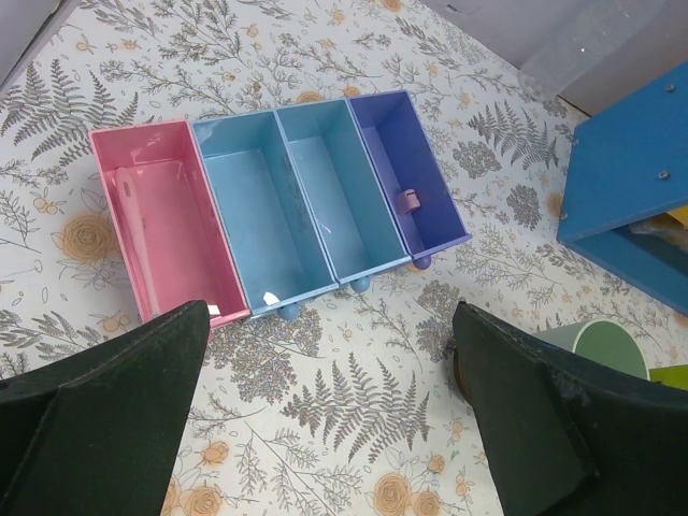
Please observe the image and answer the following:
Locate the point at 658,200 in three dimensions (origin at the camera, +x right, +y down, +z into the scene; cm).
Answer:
(34.3, -6.5, 44.2)

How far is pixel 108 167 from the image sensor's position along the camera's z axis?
36.3 centimetres

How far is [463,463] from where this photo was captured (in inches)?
17.21

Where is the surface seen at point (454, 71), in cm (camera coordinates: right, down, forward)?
(15.9, -25.6, 56.3)

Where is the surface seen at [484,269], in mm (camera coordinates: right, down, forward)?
(178, 9, 504)

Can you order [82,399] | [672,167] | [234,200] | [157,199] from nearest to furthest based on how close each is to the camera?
[82,399] < [157,199] < [234,200] < [672,167]

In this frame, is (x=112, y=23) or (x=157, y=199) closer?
(x=157, y=199)

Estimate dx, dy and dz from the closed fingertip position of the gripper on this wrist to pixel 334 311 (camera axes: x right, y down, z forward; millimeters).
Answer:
(1, 31, 276)

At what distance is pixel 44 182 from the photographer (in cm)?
35.8

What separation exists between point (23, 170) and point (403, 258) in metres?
0.34

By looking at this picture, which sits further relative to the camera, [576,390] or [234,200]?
[234,200]

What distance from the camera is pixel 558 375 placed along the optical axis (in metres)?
0.08

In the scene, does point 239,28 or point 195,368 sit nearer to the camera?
point 195,368

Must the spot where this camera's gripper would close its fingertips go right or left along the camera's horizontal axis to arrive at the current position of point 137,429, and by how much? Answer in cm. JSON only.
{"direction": "left", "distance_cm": 4.5}

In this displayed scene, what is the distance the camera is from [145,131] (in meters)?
0.33

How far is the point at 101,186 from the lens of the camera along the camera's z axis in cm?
37.3

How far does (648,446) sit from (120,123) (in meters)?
0.44

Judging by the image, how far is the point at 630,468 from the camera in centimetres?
6.3

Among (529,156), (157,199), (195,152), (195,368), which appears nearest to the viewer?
(195,368)

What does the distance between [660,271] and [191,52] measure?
2.245 feet

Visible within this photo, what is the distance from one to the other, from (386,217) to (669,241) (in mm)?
502

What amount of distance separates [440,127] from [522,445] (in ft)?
1.61

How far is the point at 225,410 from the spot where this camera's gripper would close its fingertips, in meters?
0.26

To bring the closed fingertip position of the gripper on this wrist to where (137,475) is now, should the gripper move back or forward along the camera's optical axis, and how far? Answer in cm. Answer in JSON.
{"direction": "back", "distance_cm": 5.2}

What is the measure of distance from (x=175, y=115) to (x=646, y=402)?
43.7cm

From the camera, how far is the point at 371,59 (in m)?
0.52

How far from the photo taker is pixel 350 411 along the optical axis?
408 mm
